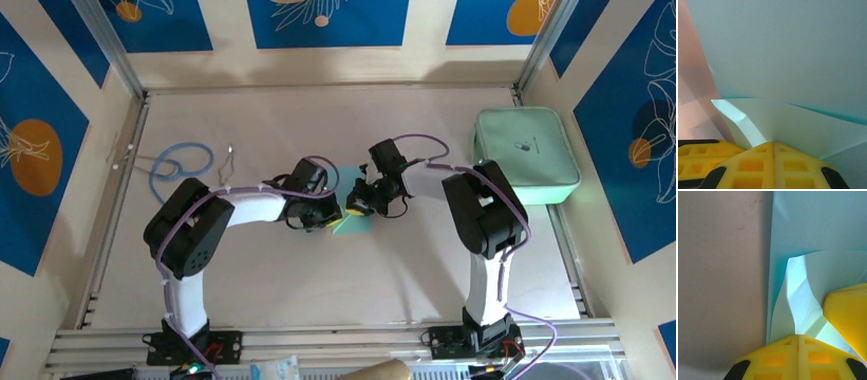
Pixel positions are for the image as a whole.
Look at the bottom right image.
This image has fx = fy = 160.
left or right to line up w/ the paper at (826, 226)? Right
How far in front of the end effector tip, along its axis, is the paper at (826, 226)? About 0.7 in
